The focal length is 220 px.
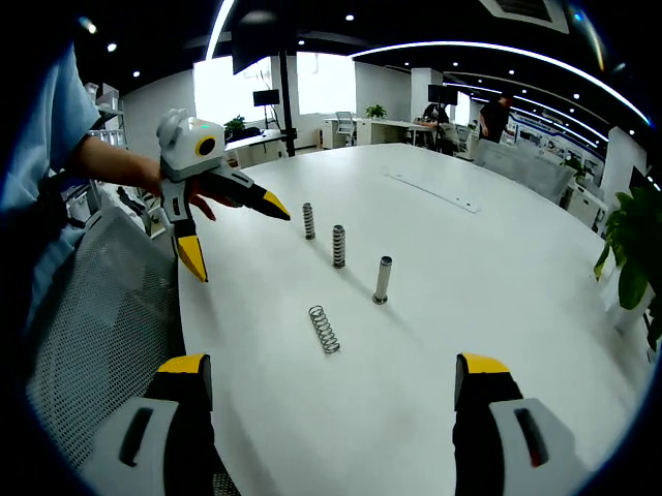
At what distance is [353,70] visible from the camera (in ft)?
12.369

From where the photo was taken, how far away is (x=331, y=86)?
12.557 ft

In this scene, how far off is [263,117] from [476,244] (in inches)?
180.68

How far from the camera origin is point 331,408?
0.485ft

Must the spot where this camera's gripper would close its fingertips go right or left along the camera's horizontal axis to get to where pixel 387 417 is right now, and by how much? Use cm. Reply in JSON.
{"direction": "right", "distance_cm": 3.9}

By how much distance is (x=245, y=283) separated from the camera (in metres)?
0.268

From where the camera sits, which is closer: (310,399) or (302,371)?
(310,399)

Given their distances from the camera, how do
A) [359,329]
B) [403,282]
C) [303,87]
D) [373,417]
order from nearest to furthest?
[373,417]
[359,329]
[403,282]
[303,87]

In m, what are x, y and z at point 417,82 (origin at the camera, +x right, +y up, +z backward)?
(2.082, 4.398, -3.911)

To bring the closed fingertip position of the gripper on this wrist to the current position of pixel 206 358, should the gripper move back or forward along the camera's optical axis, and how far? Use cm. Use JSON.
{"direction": "back", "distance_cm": 3.3}

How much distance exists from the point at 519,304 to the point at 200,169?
447 millimetres

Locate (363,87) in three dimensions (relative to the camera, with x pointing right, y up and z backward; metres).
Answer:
(0.697, 4.110, -4.114)

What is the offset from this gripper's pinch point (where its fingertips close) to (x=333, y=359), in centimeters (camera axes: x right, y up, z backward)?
(-0.5, -3.4, -6.1)

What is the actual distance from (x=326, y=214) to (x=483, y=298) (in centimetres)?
30.6

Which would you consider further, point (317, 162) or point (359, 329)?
point (317, 162)

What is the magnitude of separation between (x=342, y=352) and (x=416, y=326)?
82mm

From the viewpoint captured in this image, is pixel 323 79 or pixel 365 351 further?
pixel 323 79

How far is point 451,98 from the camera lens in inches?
95.35

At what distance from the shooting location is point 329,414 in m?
0.143

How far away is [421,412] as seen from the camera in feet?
0.450

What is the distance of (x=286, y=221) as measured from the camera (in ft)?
1.290

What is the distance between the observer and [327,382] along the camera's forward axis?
0.167 metres

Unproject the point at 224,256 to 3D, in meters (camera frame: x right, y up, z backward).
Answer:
(-0.175, -0.001, -0.316)

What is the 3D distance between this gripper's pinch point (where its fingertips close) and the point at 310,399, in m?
0.071

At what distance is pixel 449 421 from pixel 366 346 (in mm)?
110

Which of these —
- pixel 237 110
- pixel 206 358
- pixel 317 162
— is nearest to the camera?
pixel 206 358

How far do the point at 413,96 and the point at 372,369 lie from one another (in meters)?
6.195
